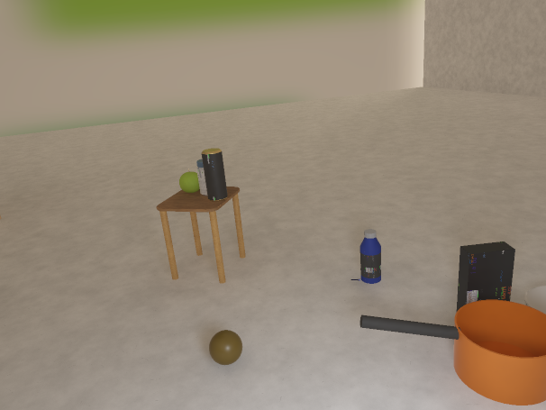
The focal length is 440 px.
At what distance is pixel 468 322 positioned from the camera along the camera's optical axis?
2.735 ft

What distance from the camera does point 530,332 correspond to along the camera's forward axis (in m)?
0.804

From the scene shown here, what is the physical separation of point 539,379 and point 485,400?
91 millimetres

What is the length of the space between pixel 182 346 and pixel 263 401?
9.84 inches

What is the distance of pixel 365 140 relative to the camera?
2.784 m

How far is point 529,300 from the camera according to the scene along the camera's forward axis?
93.0cm

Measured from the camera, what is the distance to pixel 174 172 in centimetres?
242.1

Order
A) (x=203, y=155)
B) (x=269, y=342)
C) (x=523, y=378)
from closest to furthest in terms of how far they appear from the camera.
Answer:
(x=523, y=378)
(x=269, y=342)
(x=203, y=155)

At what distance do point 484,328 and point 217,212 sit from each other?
1111 millimetres

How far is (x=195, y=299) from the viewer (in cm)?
111.5

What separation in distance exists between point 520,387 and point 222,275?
2.380 feet

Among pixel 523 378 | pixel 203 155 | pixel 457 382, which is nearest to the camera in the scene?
pixel 523 378

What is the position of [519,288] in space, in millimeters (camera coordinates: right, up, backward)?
(584, -199, -1024)

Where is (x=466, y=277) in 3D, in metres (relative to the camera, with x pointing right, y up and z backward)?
(0.387, -0.144, -0.866)

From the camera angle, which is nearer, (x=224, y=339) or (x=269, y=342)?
(x=224, y=339)

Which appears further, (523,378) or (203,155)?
(203,155)

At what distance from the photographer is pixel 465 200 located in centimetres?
160.6

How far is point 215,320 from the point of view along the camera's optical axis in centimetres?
101.8

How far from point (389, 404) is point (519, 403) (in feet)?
0.678

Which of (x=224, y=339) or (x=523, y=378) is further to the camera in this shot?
(x=224, y=339)

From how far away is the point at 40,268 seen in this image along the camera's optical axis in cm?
138.5

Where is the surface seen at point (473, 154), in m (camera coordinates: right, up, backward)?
(1.024, 0.258, -2.211)

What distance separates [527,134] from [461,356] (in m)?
2.217
